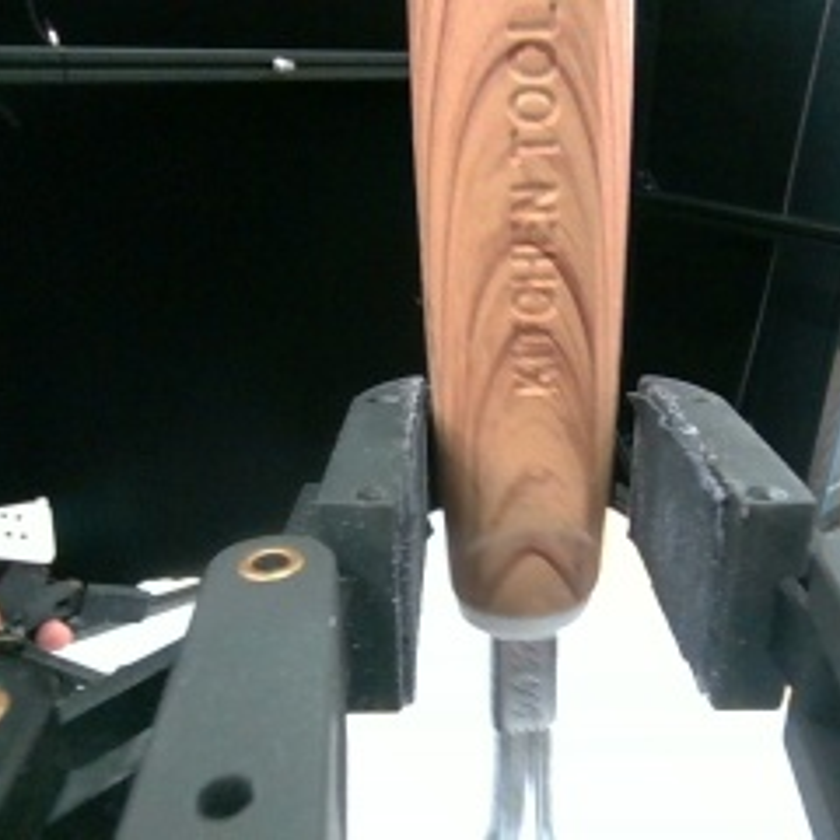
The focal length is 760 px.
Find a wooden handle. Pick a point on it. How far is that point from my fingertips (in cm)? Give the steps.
Where the fingertips would meet: at (548, 463), depth ≈ 11.2 cm
Wooden handle: at (523, 61), depth ≈ 8.0 cm
Ahead = object depth − fingertip depth = 8.0 − 11.2 = -3.2 cm
Right of the fingertips ≈ -0.5 cm
Down from the fingertips ≈ -4.4 cm
Total distance = √(ahead² + right² + down²) = √((-3.2)² + (-0.5)² + (-4.4)²) = 5.5 cm
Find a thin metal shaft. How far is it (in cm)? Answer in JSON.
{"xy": [523, 673], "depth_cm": 11.3}
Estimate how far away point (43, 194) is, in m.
0.963
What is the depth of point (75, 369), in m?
1.055
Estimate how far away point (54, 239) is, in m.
0.986
